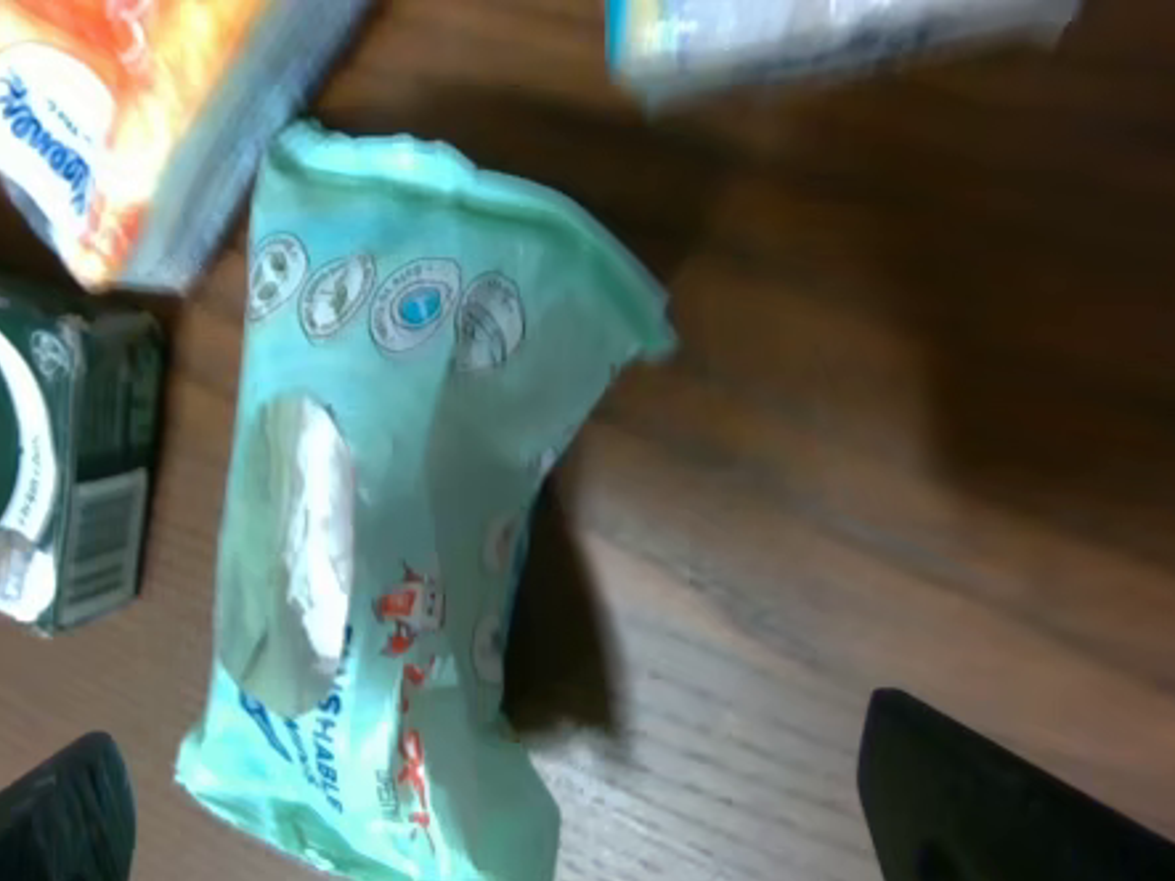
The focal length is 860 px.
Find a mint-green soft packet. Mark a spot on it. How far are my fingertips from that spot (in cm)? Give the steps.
Where the fingertips would meet: at (467, 790), depth ≈ 9.5 cm
Mint-green soft packet: at (457, 309), depth ≈ 11.0 cm
Forward = object depth − fingertip depth = 11.0 − 9.5 = 1.5 cm
Right of the fingertips ≈ -0.1 cm
Down from the fingertips ≈ -5.6 cm
Total distance = √(forward² + right² + down²) = √(1.5² + (-0.1)² + (-5.6)²) = 5.8 cm
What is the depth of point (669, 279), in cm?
13.3
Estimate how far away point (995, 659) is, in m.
0.124
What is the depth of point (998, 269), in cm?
11.6
